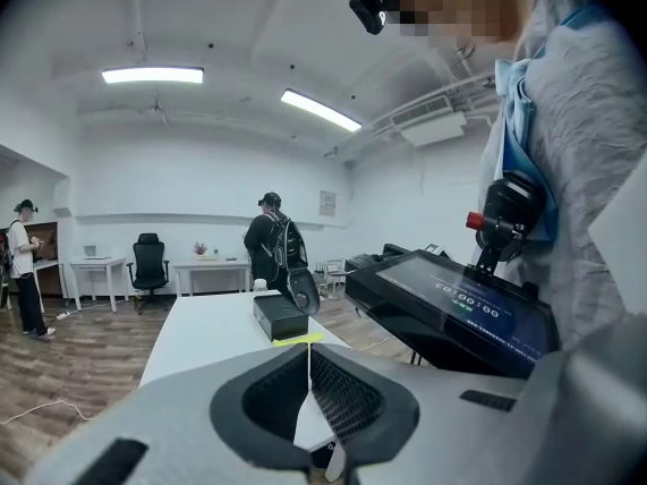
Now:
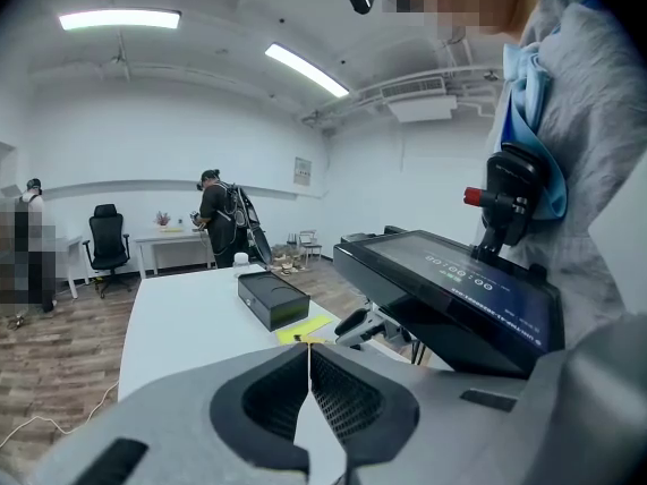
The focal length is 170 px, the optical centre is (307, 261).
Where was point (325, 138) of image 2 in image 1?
[347, 170]
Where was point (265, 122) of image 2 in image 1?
[290, 161]
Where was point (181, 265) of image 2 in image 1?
[215, 291]
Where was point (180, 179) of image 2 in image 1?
[215, 214]
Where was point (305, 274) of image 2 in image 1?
[332, 303]
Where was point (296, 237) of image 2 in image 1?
[323, 266]
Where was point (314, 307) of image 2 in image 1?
[313, 324]
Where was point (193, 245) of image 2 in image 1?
[226, 273]
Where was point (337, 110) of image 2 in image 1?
[354, 143]
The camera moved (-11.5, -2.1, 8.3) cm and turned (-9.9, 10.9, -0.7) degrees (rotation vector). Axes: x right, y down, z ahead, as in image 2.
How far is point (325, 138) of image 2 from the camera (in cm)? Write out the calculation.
In image 1: (347, 170)
Lens distortion: too large to triangulate
Depth ~ 346.4 cm
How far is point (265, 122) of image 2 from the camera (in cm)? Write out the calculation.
In image 1: (290, 161)
Lens distortion: too large to triangulate
Depth ~ 260.1 cm
